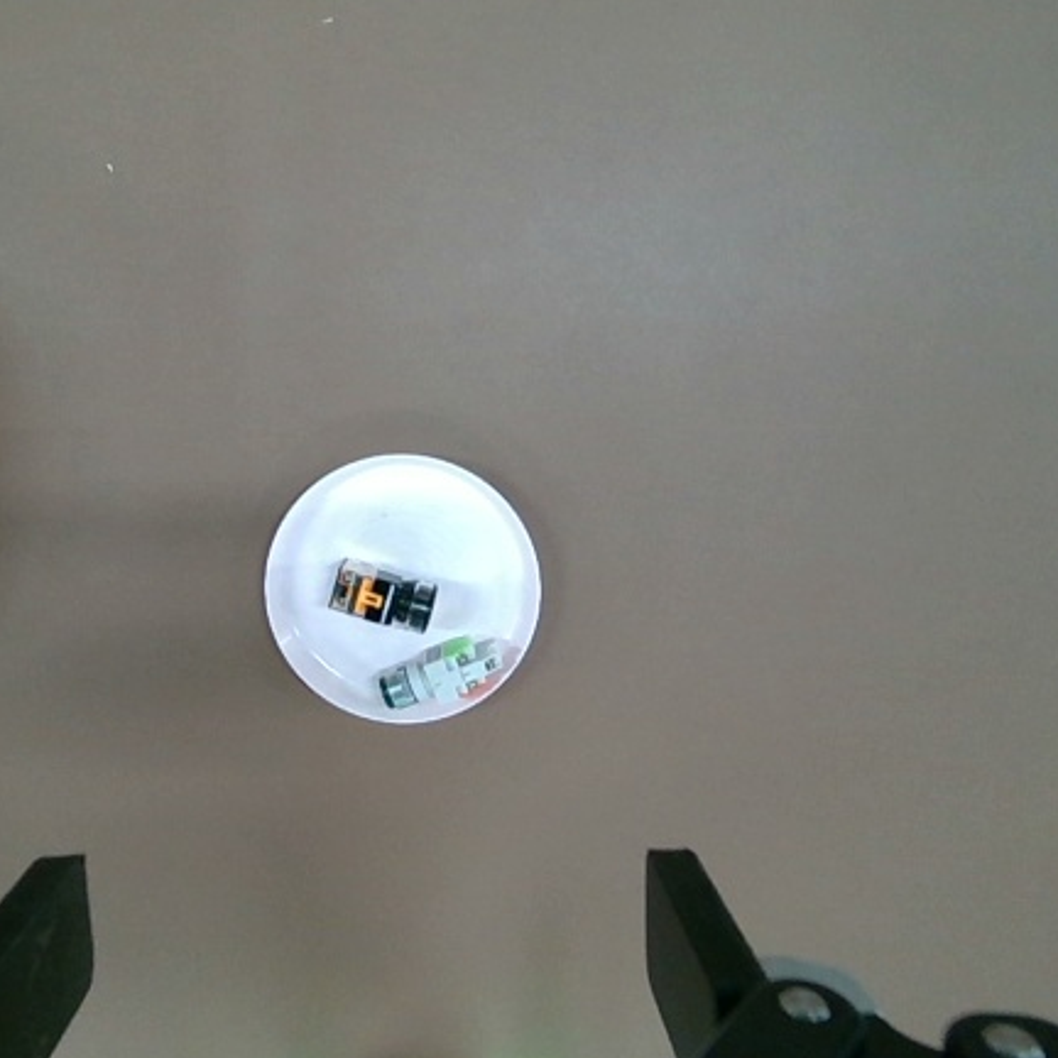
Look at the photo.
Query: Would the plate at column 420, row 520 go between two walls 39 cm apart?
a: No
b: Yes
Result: b
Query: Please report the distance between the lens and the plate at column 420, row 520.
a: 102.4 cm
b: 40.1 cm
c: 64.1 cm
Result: c
